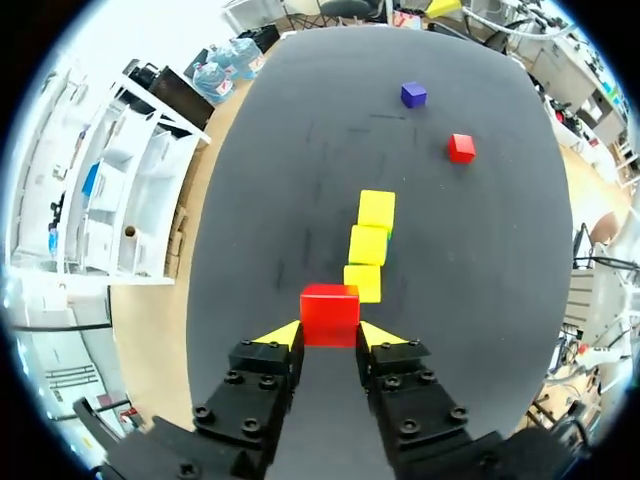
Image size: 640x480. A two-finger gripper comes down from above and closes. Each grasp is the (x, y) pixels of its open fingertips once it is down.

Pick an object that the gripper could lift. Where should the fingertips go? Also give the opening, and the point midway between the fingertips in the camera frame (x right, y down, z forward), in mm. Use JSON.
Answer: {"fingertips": [[390, 93], [434, 109]], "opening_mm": 75, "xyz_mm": [133, -231, 261]}

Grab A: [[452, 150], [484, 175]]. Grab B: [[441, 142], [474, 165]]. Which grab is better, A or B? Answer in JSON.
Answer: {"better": "B", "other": "finger_hits_object"}

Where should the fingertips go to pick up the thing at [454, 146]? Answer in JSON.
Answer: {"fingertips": [[438, 136], [478, 169]]}

